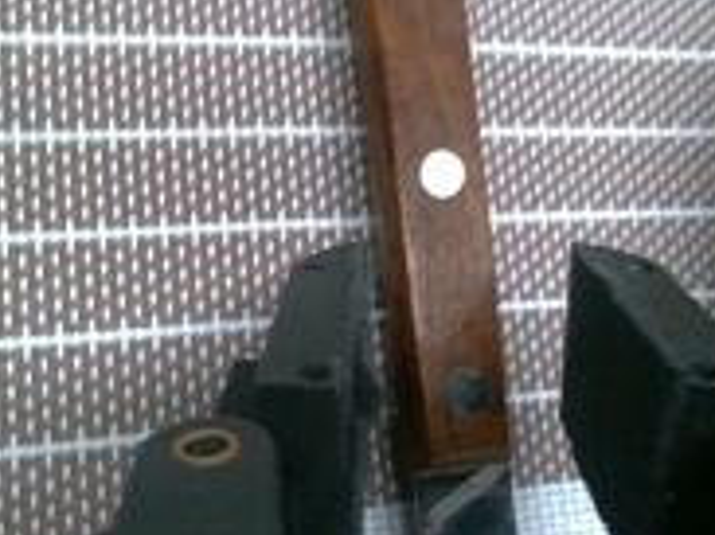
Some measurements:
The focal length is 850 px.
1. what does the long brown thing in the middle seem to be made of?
it looks like it's made of wood.
2. Between the brown wooden handle @ (439, 205) and the spot at pixel (173, 466), what's the distance?
4.7 centimeters
3. Roughly how much farther back than the spot at pixel (173, 466) is the brown wooden handle @ (439, 205)?
3.4 centimeters
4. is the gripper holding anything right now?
it doesn't look like it's gripping anything yet, though its open jaws are on either side of a brown handle-like piece.
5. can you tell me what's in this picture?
a close-up of a brown wooden piece with two round spots on it, lying on a woven surface with white lines, with dark gripper jaws on either side.
